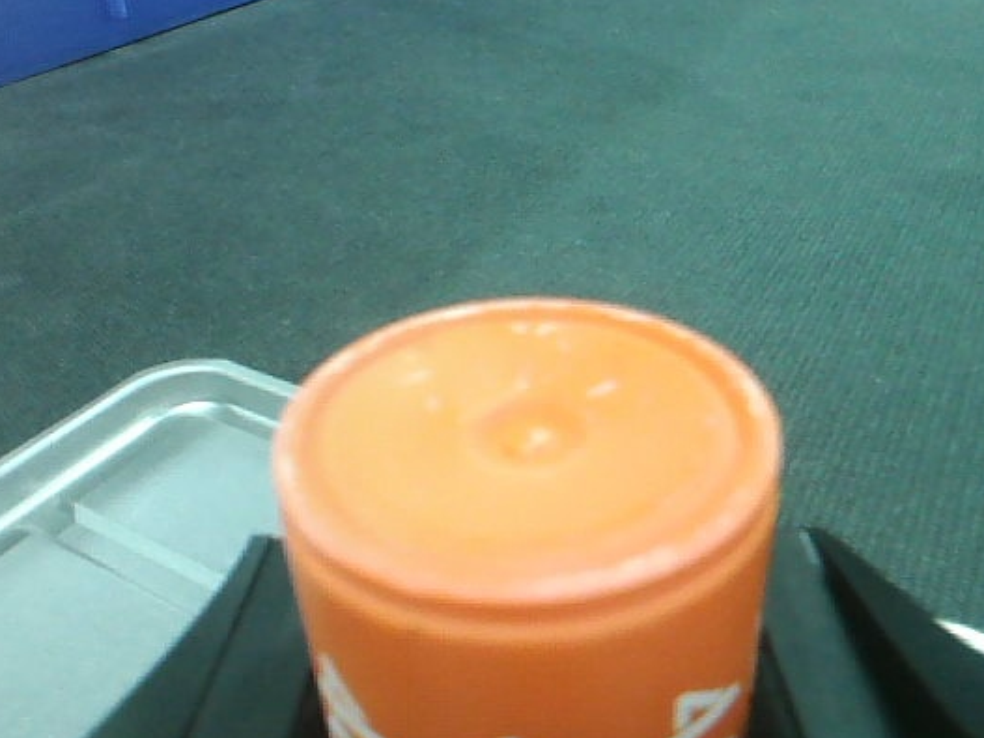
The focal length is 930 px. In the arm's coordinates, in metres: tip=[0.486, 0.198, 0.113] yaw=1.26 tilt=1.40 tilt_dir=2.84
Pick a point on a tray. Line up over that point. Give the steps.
Tray: at (84, 550)
Spot straight below the gripper: (528, 575)
Offset right in the image ≈ -0.085 m
Offset up in the image ≈ 0.044 m
Image right, in the arm's axes = (cos(yaw), sin(yaw)) = (cos(1.26), sin(1.26)) = (0.306, 0.952)
Image up, in the arm's axes = (-sin(yaw), cos(yaw)) = (-0.952, 0.306)
Move = offset right · image right + offset up · image up = -0.085 · (0.306, 0.952) + 0.044 · (-0.952, 0.306) = (-0.068, -0.067) m
New position = tip + move = (0.486, 0.198) + (-0.068, -0.067) = (0.418, 0.131) m
Length of the move = √((-0.068)² + (-0.067)²) = 0.095 m
Lined up before moving (within 0.02 m)? 0.095 ≥ 0.02, so no
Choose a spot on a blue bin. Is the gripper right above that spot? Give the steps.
Blue bin: at (27, 0)
Spot straight below the gripper: (528, 575)
Offset right in the image ≈ -0.223 m
Offset up in the image ≈ 0.350 m
Image right, in the arm's axes = (cos(yaw), sin(yaw)) = (cos(1.26), sin(1.26)) = (0.306, 0.952)
Image up, in the arm's axes = (-sin(yaw), cos(yaw)) = (-0.952, 0.306)
Move = offset right · image right + offset up · image up = -0.223 · (0.306, 0.952) + 0.350 · (-0.952, 0.306) = (-0.401, -0.105) m
New position = tip + move = (0.486, 0.198) + (-0.401, -0.105) = (0.085, 0.093) m
Length of the move = √((-0.401)² + (-0.105)²) = 0.415 m
Lined up (within 0.02 m)? 0.415 ≥ 0.02, so no
